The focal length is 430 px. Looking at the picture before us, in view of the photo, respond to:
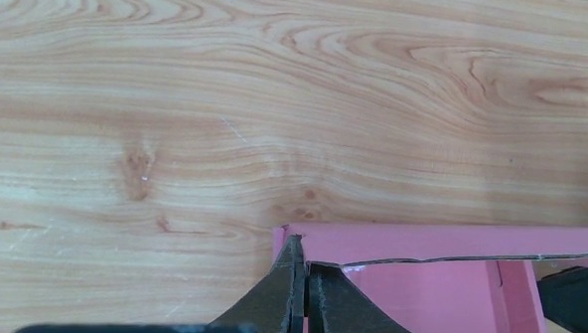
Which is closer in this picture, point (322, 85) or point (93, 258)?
point (93, 258)

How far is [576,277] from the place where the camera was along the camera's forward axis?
0.187m

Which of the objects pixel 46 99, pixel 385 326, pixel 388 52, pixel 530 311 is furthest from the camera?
pixel 388 52

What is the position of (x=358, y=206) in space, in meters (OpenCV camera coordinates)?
(0.035, 0.022, 0.234)

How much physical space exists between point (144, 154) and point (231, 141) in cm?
4.6

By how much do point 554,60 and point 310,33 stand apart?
0.522 ft

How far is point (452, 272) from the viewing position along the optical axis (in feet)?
0.698

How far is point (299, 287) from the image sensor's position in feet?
0.322

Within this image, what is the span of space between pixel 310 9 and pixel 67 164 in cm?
16.3

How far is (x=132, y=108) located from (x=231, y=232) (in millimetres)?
86

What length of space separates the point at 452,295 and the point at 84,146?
0.670 feet

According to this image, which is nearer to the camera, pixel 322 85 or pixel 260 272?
pixel 260 272

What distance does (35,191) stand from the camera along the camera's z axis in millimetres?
220

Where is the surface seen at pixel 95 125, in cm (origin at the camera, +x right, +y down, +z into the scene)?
(-10.5, -2.1, 23.2)

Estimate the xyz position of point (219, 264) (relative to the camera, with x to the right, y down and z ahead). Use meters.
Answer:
(-0.038, 0.050, 0.218)

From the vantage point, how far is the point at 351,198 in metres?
0.235

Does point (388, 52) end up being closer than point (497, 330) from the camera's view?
No

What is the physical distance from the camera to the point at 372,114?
9.84 inches

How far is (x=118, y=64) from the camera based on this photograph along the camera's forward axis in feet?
0.798

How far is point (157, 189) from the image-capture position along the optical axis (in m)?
0.226

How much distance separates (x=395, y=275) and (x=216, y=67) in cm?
15.1

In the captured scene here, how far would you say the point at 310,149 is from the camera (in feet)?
0.788

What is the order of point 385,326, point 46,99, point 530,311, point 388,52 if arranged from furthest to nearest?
point 388,52 → point 46,99 → point 530,311 → point 385,326
